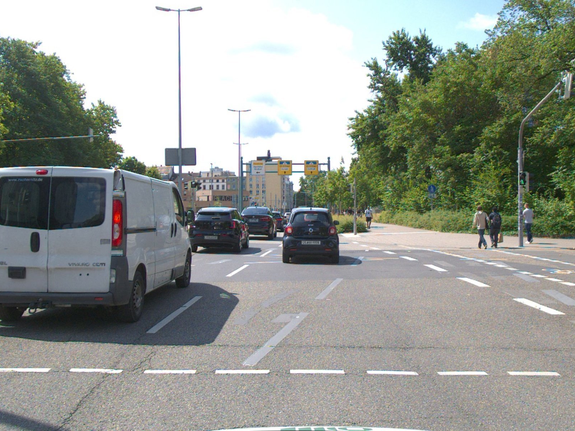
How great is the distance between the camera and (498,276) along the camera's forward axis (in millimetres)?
13322

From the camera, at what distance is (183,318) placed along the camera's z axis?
26.5 feet

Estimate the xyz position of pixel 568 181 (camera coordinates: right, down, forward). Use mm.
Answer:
(16570, -1912, 33984)

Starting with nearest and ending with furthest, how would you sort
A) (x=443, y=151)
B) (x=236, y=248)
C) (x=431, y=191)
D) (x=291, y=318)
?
(x=291, y=318) < (x=236, y=248) < (x=443, y=151) < (x=431, y=191)

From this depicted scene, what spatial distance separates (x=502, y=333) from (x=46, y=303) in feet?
18.0

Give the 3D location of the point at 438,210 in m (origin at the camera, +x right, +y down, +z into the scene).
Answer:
(10.40, -0.31, 39.83)

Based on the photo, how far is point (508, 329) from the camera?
761 cm

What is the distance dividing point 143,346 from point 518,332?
4.69 metres

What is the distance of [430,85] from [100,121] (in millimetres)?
39122

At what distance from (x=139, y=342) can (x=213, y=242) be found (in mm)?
13081

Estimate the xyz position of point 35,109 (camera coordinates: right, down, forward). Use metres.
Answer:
(-22.94, -9.20, 53.03)

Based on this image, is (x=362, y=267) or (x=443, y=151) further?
(x=443, y=151)

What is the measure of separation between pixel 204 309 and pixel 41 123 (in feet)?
160

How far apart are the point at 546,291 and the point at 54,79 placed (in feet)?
191

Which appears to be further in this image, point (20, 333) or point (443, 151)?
point (443, 151)

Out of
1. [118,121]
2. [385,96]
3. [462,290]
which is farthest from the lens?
[118,121]

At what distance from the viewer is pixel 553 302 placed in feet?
32.0

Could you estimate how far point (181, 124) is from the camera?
108ft

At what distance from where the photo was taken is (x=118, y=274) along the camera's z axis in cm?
671

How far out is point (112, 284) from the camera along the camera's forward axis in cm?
667

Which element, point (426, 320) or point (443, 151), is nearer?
point (426, 320)

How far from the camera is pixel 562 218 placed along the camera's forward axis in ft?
97.5

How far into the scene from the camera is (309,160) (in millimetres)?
71284
